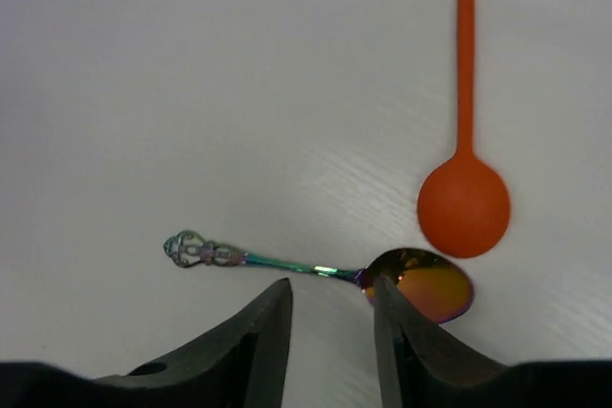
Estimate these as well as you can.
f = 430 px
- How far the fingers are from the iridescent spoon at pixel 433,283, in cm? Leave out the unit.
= 4.9
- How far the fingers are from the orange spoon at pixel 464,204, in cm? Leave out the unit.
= 7.2
